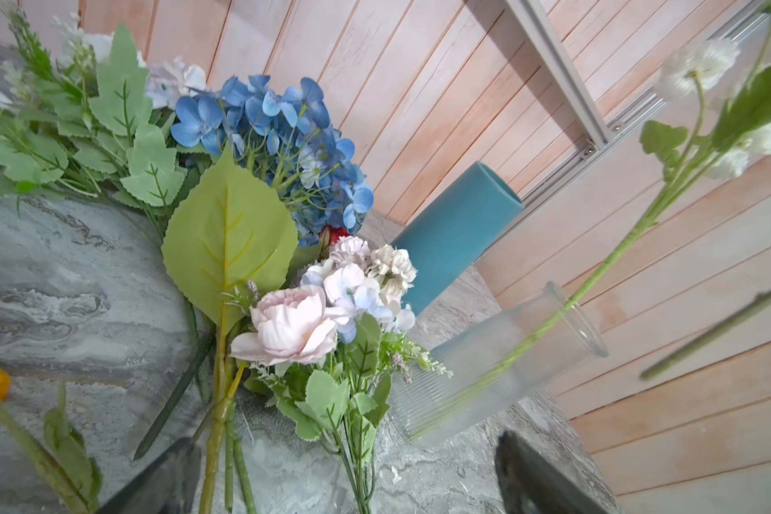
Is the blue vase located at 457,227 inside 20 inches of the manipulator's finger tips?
Yes
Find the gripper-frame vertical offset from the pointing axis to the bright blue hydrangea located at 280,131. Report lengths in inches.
Up 3.0 inches
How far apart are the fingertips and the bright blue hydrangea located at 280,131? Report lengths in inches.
10.2 inches
